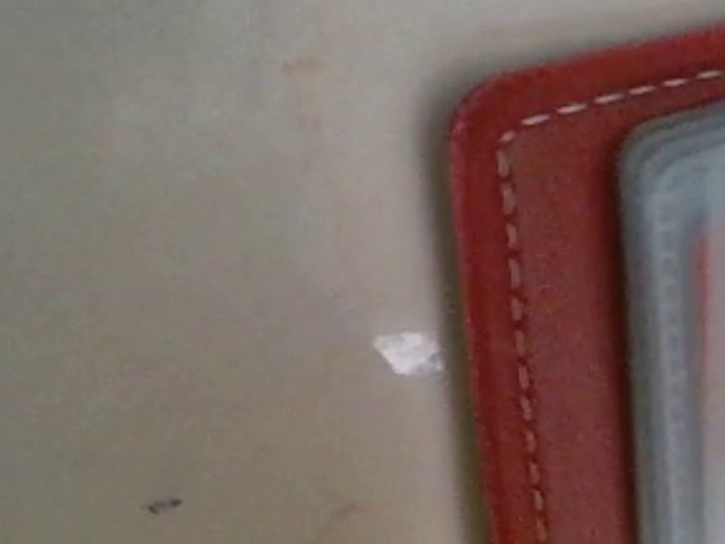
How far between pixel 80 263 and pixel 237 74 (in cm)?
1.6

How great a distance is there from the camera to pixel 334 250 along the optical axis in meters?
0.074

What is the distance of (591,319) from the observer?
8.1cm

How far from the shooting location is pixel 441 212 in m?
0.076

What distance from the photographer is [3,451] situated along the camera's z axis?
7.1 cm

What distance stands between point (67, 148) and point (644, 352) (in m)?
0.047

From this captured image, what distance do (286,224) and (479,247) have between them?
1.5 cm

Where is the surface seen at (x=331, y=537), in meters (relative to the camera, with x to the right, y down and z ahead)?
(-0.003, 0.022, 0.082)

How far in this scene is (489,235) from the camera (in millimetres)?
77

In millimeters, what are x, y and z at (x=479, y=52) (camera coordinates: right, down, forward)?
(8, -15, 73)

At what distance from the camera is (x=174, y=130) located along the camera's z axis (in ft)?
0.223

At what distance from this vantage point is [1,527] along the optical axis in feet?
0.237

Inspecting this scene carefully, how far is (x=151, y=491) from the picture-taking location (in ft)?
0.247

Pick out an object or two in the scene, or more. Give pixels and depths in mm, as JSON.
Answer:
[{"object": "card holder", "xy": [545, 420], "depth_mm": 83}]

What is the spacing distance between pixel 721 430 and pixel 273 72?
0.049m
